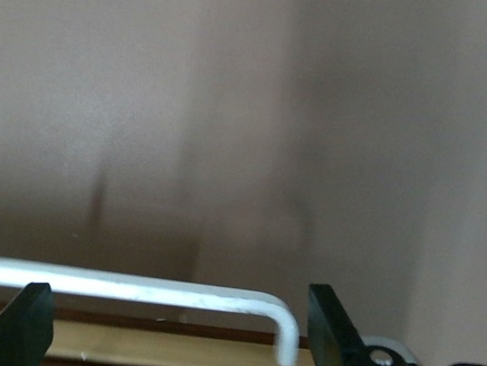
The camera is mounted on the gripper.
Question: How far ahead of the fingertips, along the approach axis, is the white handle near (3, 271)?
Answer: ~4.5 cm.

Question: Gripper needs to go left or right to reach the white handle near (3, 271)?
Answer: Left.

